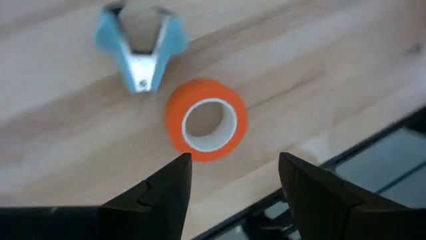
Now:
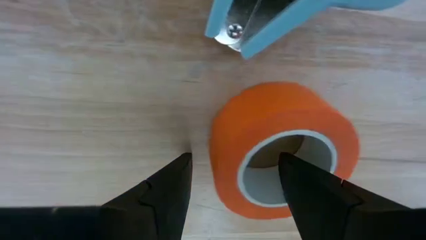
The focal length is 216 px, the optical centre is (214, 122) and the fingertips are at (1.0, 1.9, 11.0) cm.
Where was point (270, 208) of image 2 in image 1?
[219, 149]
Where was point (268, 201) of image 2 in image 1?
[215, 146]
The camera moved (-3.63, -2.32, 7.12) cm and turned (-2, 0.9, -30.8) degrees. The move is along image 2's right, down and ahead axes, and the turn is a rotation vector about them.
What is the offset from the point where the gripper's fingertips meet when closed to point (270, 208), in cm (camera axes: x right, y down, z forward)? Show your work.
Same point in image 1: (219, 149)
Lens distortion: small
Without the rotation = (219, 149) rotated by (2, -0.9, 30.8) degrees = (203, 140)
Shift in y = 140 - 208 = -68 px
Pixels from centre = 140 - 122 = 18 px
Depth = (focal length * move down - pixels from centre * move ahead) / shift = (216 * (-2.32) - 18 * 7.12) / (-68) = (-501.12 - 128.16) / (-68) = -629.28 / (-68) = 9.3 cm
Right of the camera = (x - centre x) * depth / focal length = (270 - 214) * 9.3 / 216 = 2.4 cm
Down from the camera = (y - centre y) * depth / focal length = (208 - 122) * 9.3 / 216 = 3.7 cm
Offset = (right, down, depth) - fingertips = (2.4, 3.7, 9.3) - (1.0, 1.9, 11.0) = (1.4, 1.8, -1.7) cm
Would the fingertips close on that exact spot? maybe
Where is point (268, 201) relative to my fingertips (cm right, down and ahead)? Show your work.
Same point in image 1: (215, 146)
Lens distortion: small
Without the rotation = (215, 146) rotated by (2, -0.9, 30.8) degrees = (201, 135)
Shift in x = 201 - 268 = -67 px
Pixels from centre = 201 - 214 = -13 px
Depth = (focal length * move right - pixels from centre * move ahead) / shift = (216 * (-3.63) - (-13) * 7.12) / (-67) = (-784.08 - (-92.56)) / (-67) = -691.52 / (-67) = 10.3 cm
Right of the camera = (x - centre x) * depth / focal length = (268 - 214) * 10.3 / 216 = 2.6 cm
Down from the camera = (y - centre y) * depth / focal length = (201 - 122) * 10.3 / 216 = 3.8 cm
Offset = (right, down, depth) - fingertips = (2.6, 3.8, 10.3) - (1.0, 1.9, 11.0) = (1.6, 1.9, -0.7) cm
Would the fingertips close on that exact spot? maybe
